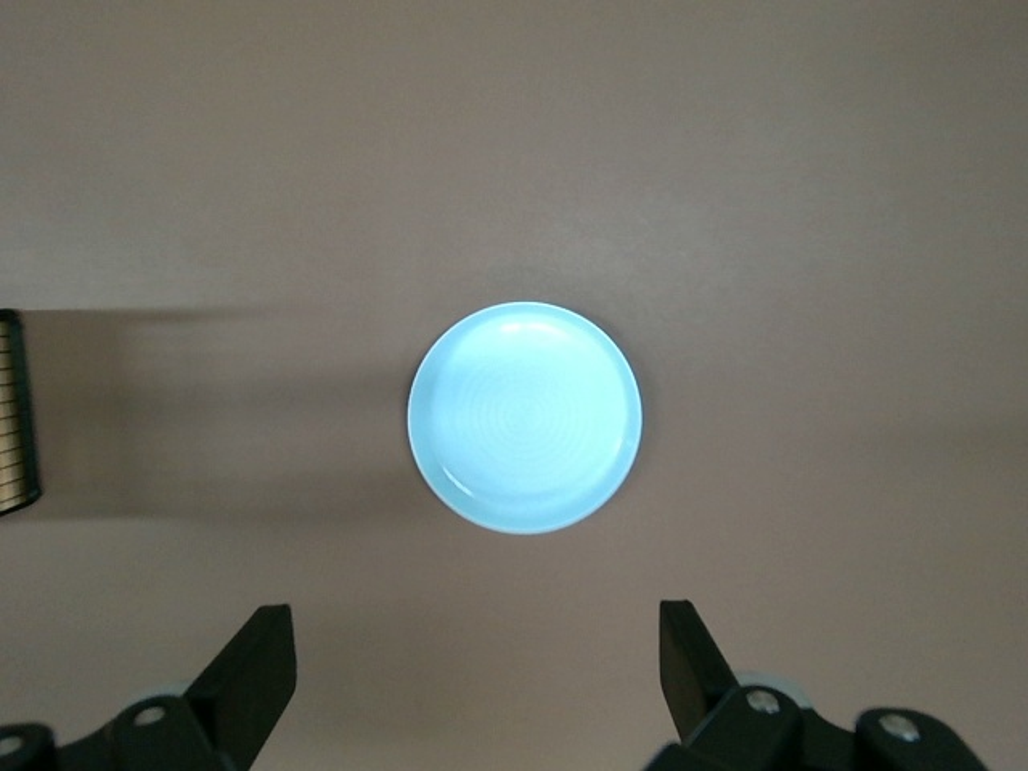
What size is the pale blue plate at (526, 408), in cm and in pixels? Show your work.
Real size ≈ 18.3 cm
Edges: (408, 417), (641, 417)
Size in pixels = 641 - 408 = 233 px
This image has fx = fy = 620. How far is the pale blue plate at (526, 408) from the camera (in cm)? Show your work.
Depth = focal length * real size / size in pixels = 620 * 18.3 / 233 = 48.7 cm
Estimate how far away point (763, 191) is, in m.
0.48
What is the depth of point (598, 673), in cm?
52.4
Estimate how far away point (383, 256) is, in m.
0.49
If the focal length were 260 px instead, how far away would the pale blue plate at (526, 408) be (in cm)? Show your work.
Depth = focal length * real size / size in pixels = 260 * 18.3 / 233 = 20.4 cm
